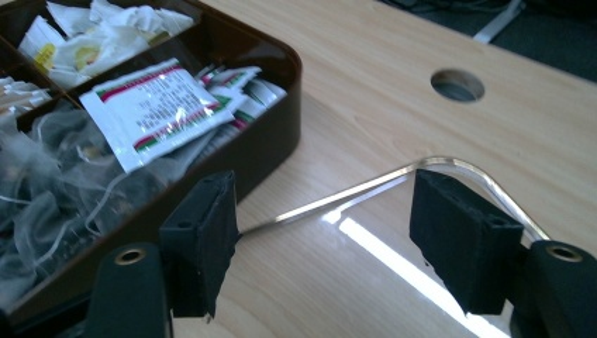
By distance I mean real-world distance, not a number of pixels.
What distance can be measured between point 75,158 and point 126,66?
92 mm

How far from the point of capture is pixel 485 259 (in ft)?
0.223

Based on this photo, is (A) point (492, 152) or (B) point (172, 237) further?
(A) point (492, 152)

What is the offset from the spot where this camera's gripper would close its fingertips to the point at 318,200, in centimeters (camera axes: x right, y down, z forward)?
(0.6, 1.6, 10.6)

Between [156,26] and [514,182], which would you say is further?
[156,26]

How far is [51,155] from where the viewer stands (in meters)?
0.173

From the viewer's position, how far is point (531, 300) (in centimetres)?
6.1

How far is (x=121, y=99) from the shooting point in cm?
19.4

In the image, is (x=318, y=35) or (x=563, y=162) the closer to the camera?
(x=563, y=162)

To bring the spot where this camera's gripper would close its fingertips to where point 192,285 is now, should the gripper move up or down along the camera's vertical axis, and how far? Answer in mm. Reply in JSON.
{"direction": "down", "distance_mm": 19}

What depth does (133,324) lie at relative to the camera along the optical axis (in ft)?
0.155

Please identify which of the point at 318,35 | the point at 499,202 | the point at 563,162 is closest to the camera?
the point at 499,202

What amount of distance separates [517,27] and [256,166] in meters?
1.796

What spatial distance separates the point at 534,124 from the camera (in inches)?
10.26

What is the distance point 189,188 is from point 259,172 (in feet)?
0.208

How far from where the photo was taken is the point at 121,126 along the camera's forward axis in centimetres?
18.1

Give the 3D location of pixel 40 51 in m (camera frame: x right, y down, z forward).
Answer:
(-0.216, -0.099, 0.255)

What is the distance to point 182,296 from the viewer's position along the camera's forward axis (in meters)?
0.068

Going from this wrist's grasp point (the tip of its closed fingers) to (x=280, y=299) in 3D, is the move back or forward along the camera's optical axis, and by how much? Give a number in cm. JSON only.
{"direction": "forward", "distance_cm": 6.8}

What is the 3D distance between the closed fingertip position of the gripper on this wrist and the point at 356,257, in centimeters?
10.1

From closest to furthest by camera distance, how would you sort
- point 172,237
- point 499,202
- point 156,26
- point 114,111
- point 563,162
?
point 172,237 < point 114,111 < point 499,202 < point 563,162 < point 156,26

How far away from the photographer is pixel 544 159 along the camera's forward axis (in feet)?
0.785

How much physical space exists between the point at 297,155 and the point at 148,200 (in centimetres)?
12.2

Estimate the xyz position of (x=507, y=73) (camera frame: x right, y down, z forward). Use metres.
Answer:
(0.207, -0.094, 0.299)

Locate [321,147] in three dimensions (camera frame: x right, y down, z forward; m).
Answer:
(0.019, -0.017, 0.247)

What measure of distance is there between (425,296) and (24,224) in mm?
220

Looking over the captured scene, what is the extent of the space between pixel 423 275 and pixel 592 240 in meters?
0.120
